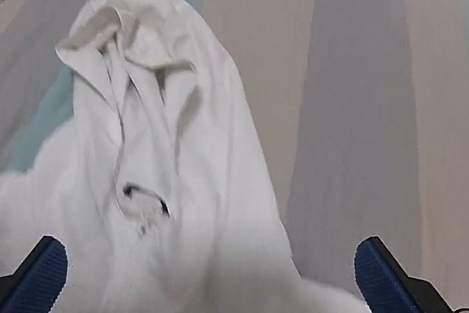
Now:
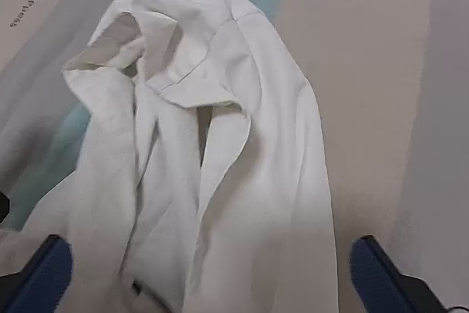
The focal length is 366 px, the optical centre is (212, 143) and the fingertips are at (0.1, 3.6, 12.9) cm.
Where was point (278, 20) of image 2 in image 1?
[202, 16]
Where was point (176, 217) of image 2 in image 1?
[153, 137]
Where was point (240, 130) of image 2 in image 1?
[189, 80]
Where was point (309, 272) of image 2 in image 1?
[249, 171]
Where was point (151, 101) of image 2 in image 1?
[124, 66]
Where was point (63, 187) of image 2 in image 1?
[64, 128]
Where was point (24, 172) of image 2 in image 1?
[18, 132]
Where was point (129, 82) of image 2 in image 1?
[103, 57]
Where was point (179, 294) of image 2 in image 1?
[162, 186]
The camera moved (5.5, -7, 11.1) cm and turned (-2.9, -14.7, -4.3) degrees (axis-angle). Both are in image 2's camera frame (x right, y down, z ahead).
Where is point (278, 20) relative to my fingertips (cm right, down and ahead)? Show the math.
In image 1: (202, 16)
Lens distortion: too large to triangulate
Depth by eye ≈ 33.1 cm
Right of the camera ≈ 6.3 cm
Down from the camera ≈ -11.7 cm
From the fingertips = (right, down, depth) − fingertips = (6.3, -11.7, 33.1) − (0.1, 3.6, 12.9) = (6.2, -15.3, 20.2) cm
Would the fingertips close on that exact spot? no
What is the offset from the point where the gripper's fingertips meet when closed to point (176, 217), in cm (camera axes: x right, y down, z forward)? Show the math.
In image 1: (153, 137)
Lens distortion: small
Corrected for the turn = (153, 137) rotated by (2.9, 14.7, 4.3) degrees = (249, 118)
Shift in y = 118 − 217 = -99 px
Pixels from centre = 118 − 143 = -25 px
Depth = (focal length × move down − pixels from centre × move ahead) ÷ shift = (366 × (-7) − (-25) × 11.1) ÷ (-99) = (-2562 − (-277.5)) ÷ (-99) = -2284.5 ÷ (-99) = 23.1 cm
Right of the camera = (x − centre x) × depth ÷ focal length = (176 − 212) × 23.1 ÷ 366 = -2.3 cm
Down from the camera = (y − centre y) × depth ÷ focal length = (217 − 143) × 23.1 ÷ 366 = 4.7 cm
From the fingertips = (right, down, depth) − fingertips = (-2.3, 4.7, 23.1) − (0.1, 3.6, 12.9) = (-2.4, 1.1, 10.2) cm
Would the fingertips close on that exact spot? no
